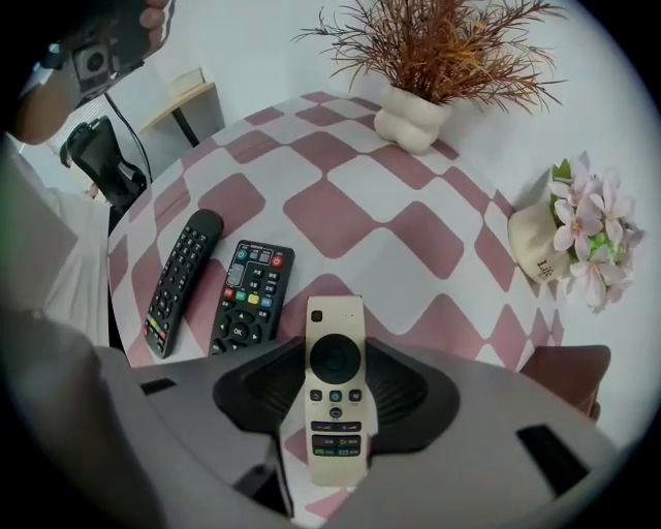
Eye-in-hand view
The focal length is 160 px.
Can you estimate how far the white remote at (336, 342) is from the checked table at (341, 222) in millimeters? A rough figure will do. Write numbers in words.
one hundred nine millimetres
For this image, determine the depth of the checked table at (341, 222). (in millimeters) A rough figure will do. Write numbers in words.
one hundred fifty-three millimetres
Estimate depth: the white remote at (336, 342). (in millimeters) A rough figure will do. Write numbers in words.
one hundred one millimetres
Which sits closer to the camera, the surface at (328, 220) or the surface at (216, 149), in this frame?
the surface at (328, 220)
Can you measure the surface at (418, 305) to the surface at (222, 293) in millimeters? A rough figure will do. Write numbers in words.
one hundred sixty-eight millimetres
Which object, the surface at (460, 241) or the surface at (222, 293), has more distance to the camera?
the surface at (460, 241)
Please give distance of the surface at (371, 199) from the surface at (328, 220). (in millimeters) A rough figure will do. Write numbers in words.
fifty-five millimetres
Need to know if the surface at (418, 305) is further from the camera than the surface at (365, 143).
no
